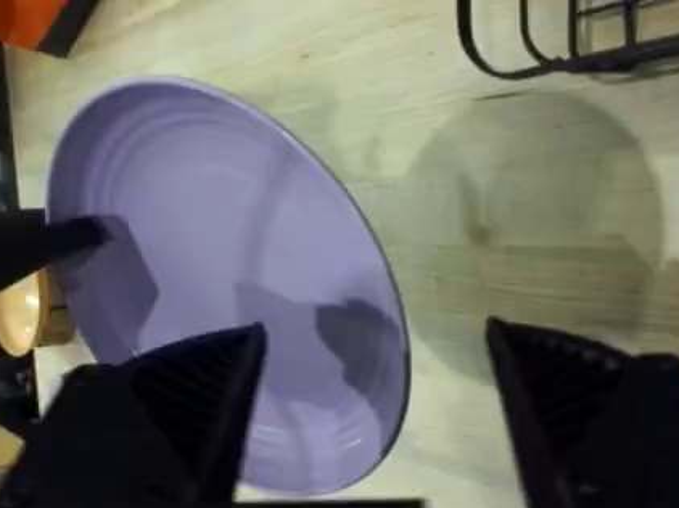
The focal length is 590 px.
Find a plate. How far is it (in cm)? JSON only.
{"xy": [218, 274], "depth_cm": 25.1}
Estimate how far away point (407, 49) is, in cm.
40.0
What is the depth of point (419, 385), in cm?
42.6
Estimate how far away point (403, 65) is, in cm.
40.3
